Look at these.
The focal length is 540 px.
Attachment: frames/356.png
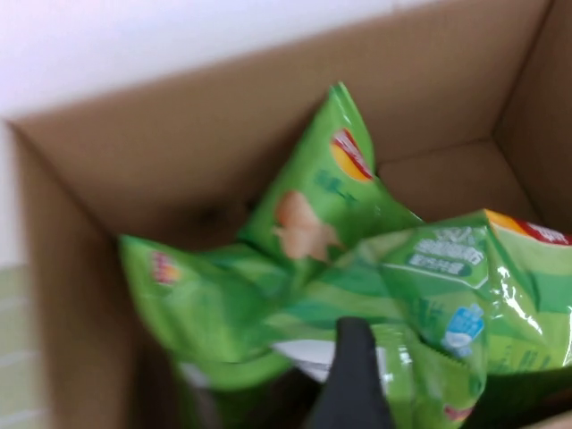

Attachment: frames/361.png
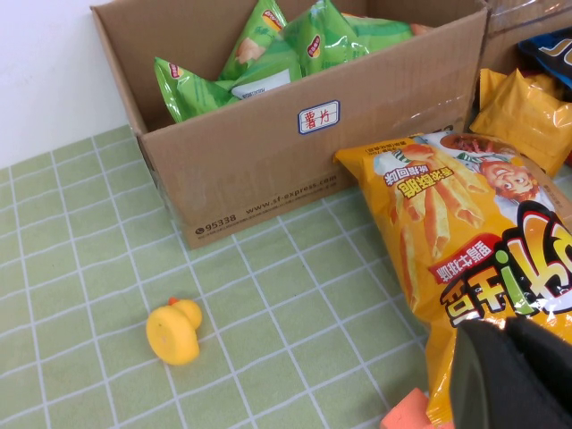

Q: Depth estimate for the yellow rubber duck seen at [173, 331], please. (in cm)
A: 42.5 cm, roughly.
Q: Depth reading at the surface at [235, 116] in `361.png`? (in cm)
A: 41.2 cm or so.
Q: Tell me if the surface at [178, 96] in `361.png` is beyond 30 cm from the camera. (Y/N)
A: Y
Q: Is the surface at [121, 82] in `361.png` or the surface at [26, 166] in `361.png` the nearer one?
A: I'd say the surface at [121, 82] in `361.png`.
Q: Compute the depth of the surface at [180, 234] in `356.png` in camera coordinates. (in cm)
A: That's 39.3 cm.
